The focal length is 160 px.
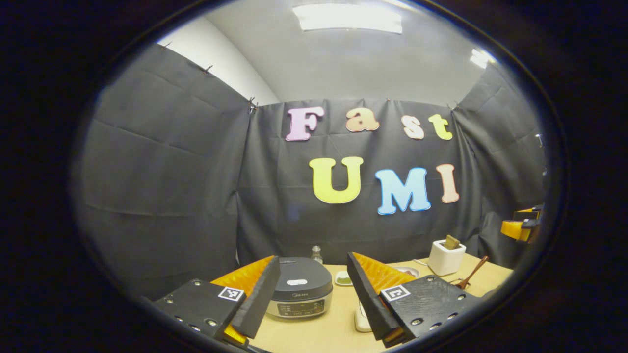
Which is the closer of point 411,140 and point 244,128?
point 411,140

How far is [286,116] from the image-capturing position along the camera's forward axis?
49.04 inches

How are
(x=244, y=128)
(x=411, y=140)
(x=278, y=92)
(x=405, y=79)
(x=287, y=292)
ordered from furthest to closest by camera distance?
(x=278, y=92) → (x=405, y=79) → (x=244, y=128) → (x=411, y=140) → (x=287, y=292)

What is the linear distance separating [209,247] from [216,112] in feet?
3.55

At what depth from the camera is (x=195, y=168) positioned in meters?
0.76

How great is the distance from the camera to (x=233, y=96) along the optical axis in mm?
1101

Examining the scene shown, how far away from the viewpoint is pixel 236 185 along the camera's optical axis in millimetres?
1096

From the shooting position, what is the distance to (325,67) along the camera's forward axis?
208.9cm

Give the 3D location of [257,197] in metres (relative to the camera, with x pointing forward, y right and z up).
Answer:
(1.055, -0.402, -0.157)

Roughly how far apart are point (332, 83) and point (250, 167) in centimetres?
246.9

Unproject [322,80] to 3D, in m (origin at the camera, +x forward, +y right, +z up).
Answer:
(2.387, 0.161, 2.076)

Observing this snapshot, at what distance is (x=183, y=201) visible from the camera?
2.112ft

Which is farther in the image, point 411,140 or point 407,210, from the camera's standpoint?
point 411,140

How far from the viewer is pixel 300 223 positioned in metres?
0.97

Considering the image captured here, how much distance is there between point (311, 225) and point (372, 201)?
1.384ft

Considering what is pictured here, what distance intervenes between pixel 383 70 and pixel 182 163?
3001 millimetres

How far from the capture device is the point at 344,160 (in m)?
1.02

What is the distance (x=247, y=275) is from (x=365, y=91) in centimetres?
326.3

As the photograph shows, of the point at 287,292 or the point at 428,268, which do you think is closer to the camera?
the point at 287,292

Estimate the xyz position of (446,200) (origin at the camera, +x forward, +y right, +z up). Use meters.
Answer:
(0.801, 0.933, -0.175)

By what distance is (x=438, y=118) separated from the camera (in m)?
0.93

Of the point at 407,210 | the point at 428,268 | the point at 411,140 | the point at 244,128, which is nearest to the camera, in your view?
the point at 428,268

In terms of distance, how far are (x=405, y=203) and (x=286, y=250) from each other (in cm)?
86.0
